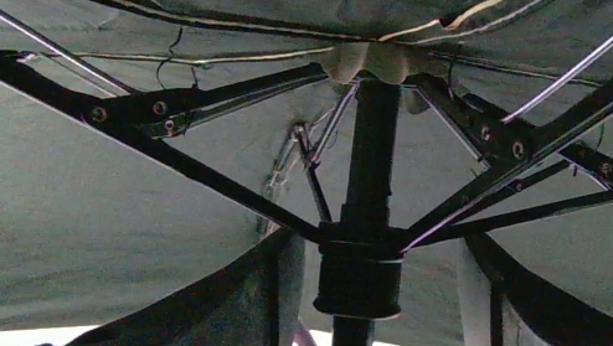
- point column 496, row 279 camera range (mm): 94
- which farther point column 271, row 253 or point column 516, row 332: point column 271, row 253
- lens-to-point column 550, row 304 distance (mm): 82
- nearest to cam (point column 451, row 228|point column 490, row 337): point column 490, row 337
